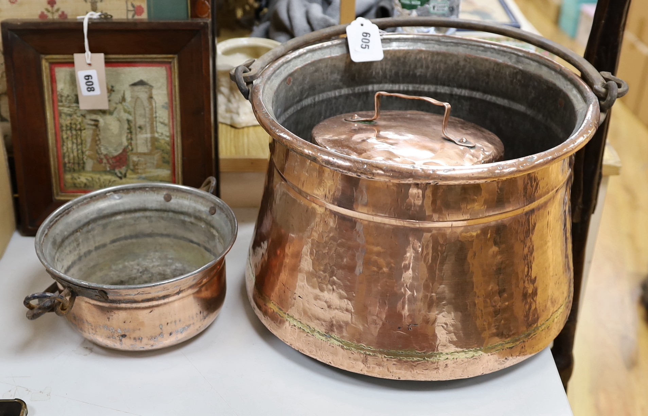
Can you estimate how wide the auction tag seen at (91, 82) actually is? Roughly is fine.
4 cm
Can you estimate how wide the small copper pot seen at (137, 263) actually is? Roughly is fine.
26 cm
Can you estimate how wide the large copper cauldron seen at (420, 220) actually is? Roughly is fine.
40 cm
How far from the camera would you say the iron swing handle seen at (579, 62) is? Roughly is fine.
114 cm
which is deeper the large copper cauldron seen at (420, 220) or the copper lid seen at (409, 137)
the copper lid
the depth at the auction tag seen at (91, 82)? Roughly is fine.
123 cm
